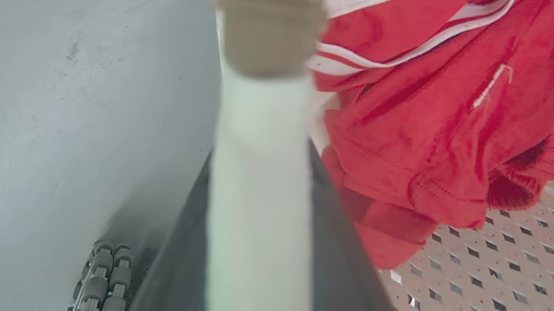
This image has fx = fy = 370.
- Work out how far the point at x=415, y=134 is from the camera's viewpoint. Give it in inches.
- 8.7 in.
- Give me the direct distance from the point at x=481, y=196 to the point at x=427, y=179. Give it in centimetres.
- 3.7 cm.
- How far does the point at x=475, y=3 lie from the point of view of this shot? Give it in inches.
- 7.9 in.
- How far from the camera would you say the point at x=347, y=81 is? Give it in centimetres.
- 22.1 cm.
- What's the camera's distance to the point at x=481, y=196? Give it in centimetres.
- 23.4 cm.
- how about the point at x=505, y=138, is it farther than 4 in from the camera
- Yep.
